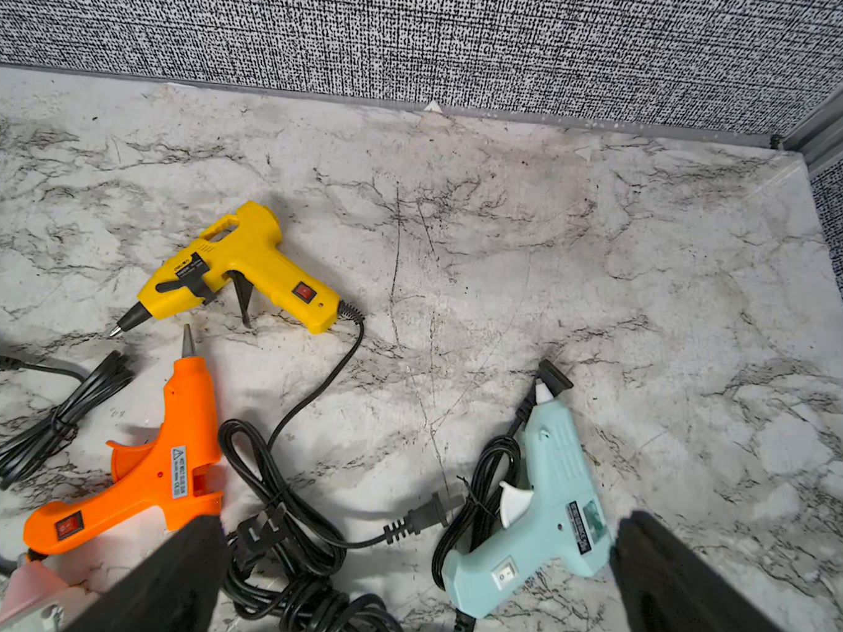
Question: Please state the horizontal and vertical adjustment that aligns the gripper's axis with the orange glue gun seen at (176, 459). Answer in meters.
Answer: Move the gripper 0.158 m to the left and 0.113 m down.

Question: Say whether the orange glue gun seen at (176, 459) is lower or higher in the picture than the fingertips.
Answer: The orange glue gun seen at (176, 459) is higher in the picture.

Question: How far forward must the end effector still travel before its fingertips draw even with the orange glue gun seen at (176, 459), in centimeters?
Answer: 13.3 cm or so.

